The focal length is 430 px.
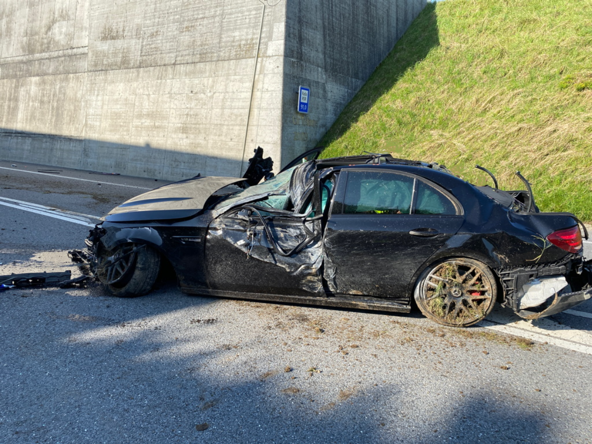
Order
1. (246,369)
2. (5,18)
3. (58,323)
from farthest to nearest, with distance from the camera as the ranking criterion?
(5,18) → (58,323) → (246,369)

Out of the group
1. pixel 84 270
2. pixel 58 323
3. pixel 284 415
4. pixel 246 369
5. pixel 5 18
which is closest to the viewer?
pixel 284 415

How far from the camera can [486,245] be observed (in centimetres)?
379

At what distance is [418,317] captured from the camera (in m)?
4.13

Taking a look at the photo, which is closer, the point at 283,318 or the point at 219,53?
the point at 283,318

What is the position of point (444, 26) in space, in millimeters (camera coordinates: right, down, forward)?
(6886, -9062, 20031)

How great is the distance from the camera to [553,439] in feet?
8.05

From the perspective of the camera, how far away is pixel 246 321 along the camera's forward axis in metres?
3.96

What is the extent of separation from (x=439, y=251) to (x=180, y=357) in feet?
7.71

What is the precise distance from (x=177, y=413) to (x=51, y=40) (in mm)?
27208

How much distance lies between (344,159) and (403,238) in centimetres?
188

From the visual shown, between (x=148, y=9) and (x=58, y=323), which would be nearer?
(x=58, y=323)

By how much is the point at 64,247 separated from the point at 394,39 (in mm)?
20068

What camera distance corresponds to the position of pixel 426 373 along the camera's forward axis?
123 inches

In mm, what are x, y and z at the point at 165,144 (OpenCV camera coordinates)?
(-5375, -3201, 17766)

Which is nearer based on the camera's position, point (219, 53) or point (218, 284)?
point (218, 284)

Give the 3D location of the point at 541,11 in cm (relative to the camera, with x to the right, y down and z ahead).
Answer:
(1021, -877, 1794)

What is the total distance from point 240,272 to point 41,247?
3607mm

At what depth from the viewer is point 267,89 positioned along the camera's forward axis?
1512 cm

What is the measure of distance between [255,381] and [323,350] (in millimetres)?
692

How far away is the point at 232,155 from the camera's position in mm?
15836

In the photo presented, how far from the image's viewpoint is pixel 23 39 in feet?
83.7

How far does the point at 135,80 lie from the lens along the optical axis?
19062 mm
